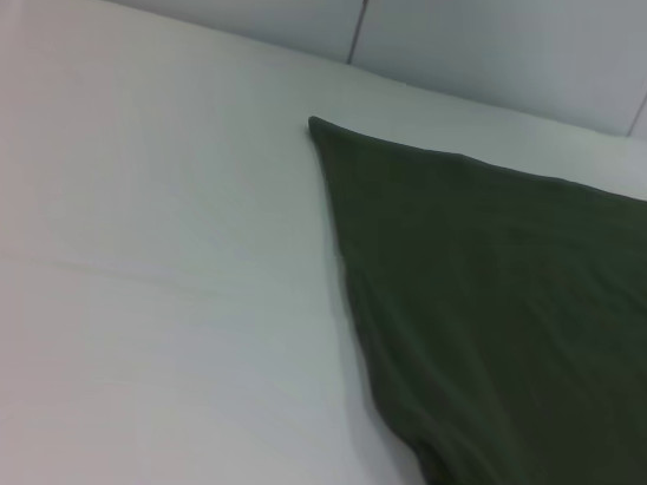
Determine whether pixel 19,279 or pixel 557,270 is closer to the camera.
Pixel 19,279.
Could you check if pixel 141,113 is closer to the camera than 92 cm? Yes or no?
yes
Pixel 391,158 is how far from the camera? Measure in centimetres.
I'd say 60.6 cm.
Say which is more distant from the camera: pixel 337,384 or pixel 443,25.
Pixel 443,25 is further.
What is the distance between the camera and pixel 430,459? Measure in centimetres.
28.4 cm from the camera.
